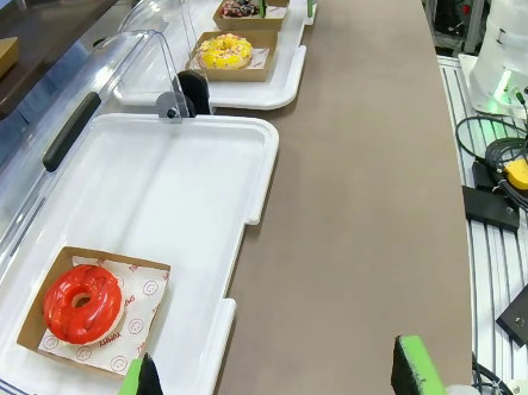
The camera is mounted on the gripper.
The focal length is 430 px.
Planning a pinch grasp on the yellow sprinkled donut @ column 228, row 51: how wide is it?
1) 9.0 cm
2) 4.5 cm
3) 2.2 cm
1) 9.0 cm
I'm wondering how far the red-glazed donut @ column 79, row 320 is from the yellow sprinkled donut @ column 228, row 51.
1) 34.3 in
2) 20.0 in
2) 20.0 in
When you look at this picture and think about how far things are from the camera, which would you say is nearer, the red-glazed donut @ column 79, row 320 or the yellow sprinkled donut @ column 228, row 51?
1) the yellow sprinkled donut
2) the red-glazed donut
2) the red-glazed donut
